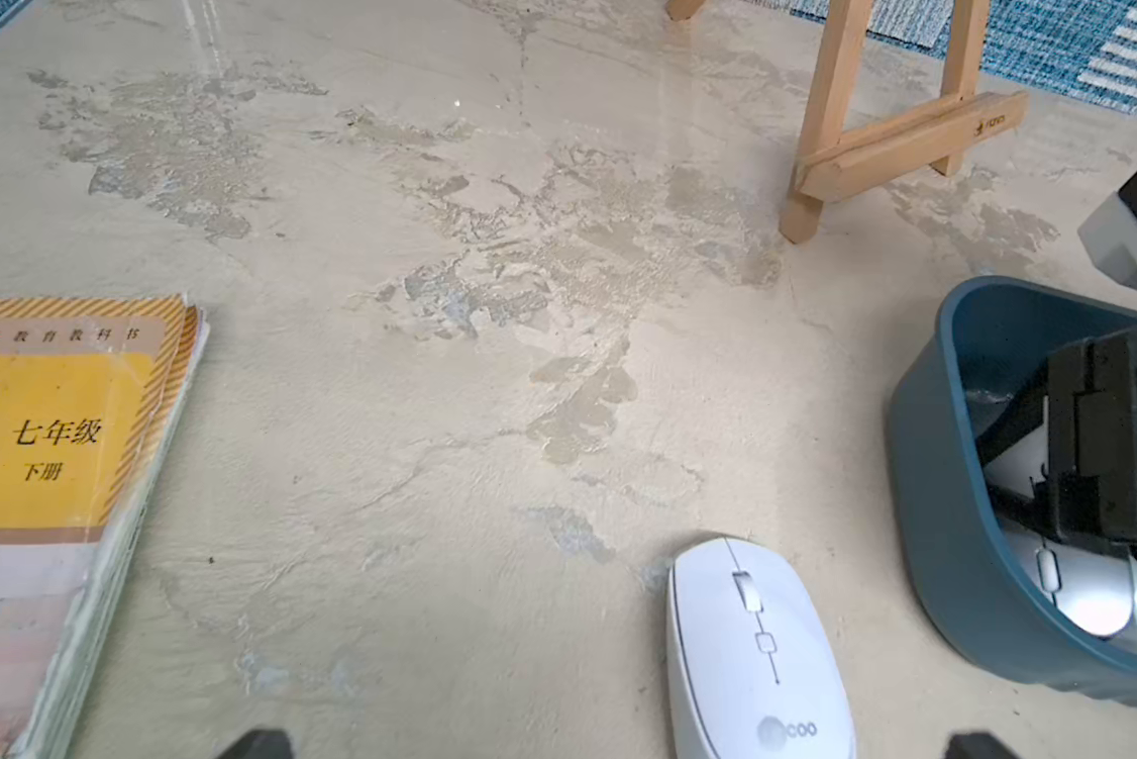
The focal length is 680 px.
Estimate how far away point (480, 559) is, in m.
0.248
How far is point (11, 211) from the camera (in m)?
0.280
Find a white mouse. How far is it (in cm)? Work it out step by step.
Position in the image: (760, 718)
Edge pixels: (671, 714), (843, 687)
Apparent span = sqrt((843 - 671)^2 + (714 - 687)^2) = 174 px
True span ≈ 5.7 cm
Depth = focal length * true span / apparent span = 680 * 5.7 / 174 = 22.3 cm
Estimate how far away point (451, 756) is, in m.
0.212
